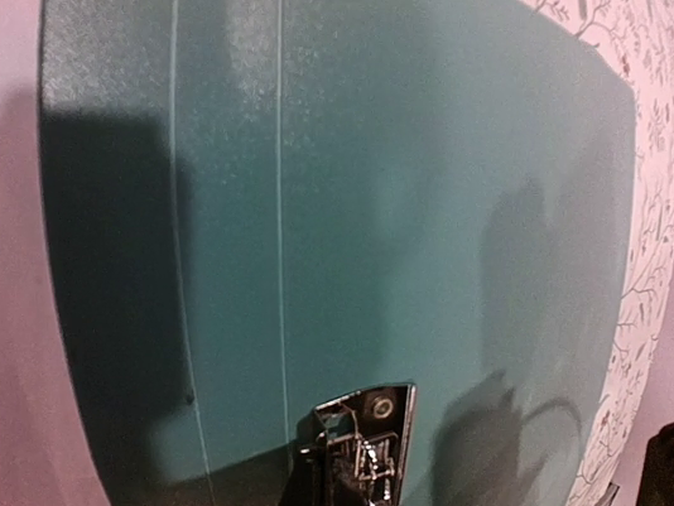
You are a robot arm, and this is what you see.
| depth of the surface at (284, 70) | 3.0 inches |
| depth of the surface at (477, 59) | 4.3 inches |
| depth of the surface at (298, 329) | 3.4 inches |
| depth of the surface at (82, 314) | 2.4 inches |
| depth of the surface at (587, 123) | 6.3 inches |
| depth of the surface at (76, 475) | 2.4 inches |
